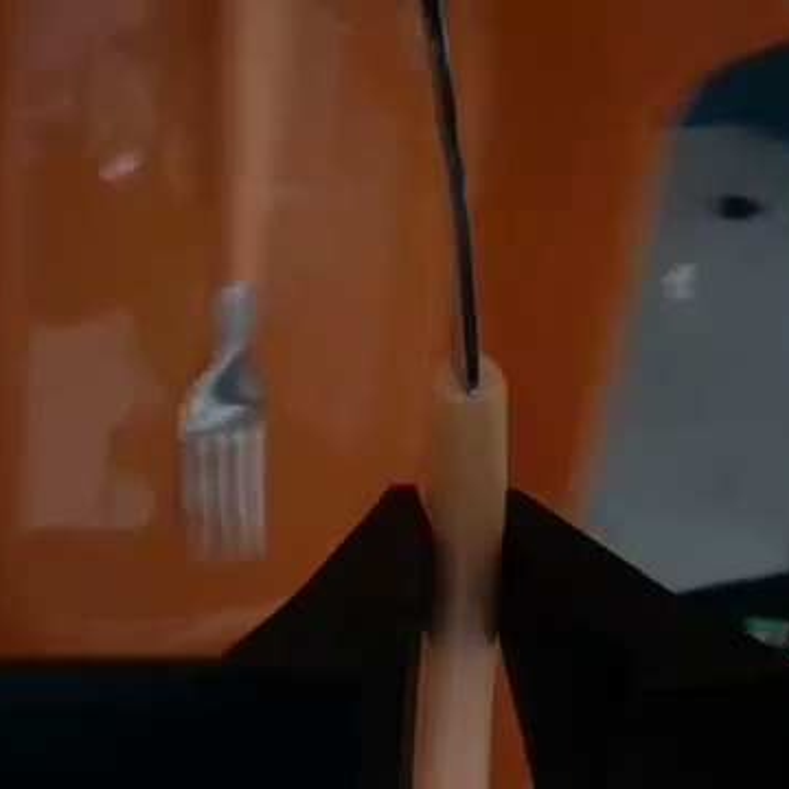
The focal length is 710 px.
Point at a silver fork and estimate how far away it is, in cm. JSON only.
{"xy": [224, 415], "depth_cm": 24.4}
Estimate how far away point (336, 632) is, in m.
0.062
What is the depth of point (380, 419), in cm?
27.4
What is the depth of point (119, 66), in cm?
19.9
